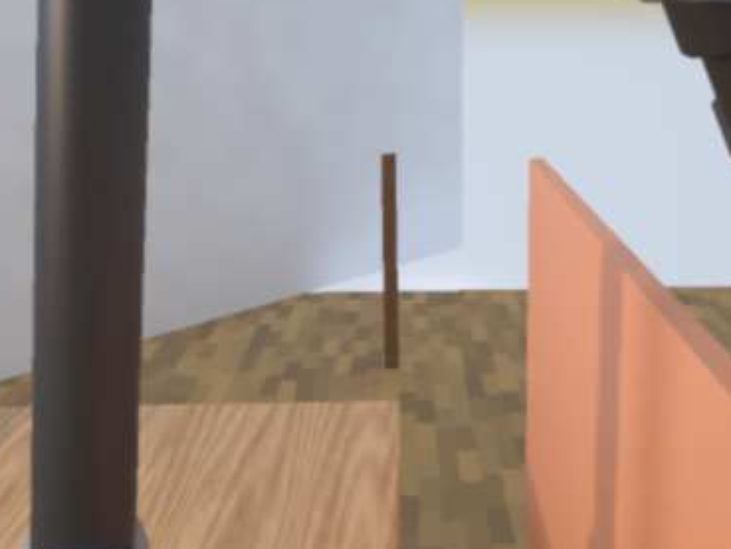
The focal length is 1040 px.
Need depth of the spot at (x=80, y=462) from the camera. No need to be exact. Answer in a sentence.
The spot at (x=80, y=462) has a depth from the camera of 64 centimetres.
I want to know how far the spot at (x=704, y=14) is from the camera. No need to be exact. Answer in a sentence.
Relative to the camera, the spot at (x=704, y=14) sits at a depth of 63 centimetres.
Which of the spot at (x=66, y=149) and the spot at (x=10, y=538) is at the front, depth-wise? Answer in a sentence.
Checking the spot at (x=66, y=149) against the spot at (x=10, y=538), the one with less depth is the spot at (x=66, y=149).
Would the spot at (x=56, y=450) be more than 30 centimetres from the camera in this shot?
yes
From this vantage point, how far off is the spot at (x=369, y=486)? No need to be exact. Tell me briefly.
The spot at (x=369, y=486) is at a depth of 123 centimetres.
More than 90 centimetres between the camera and the spot at (x=22, y=450)?
yes
What's the spatial distance between the spot at (x=10, y=538) and the spot at (x=66, y=149)? No need to be exact. Answer in a sentence.
From the spot at (x=10, y=538) to the spot at (x=66, y=149) it is 69 centimetres.
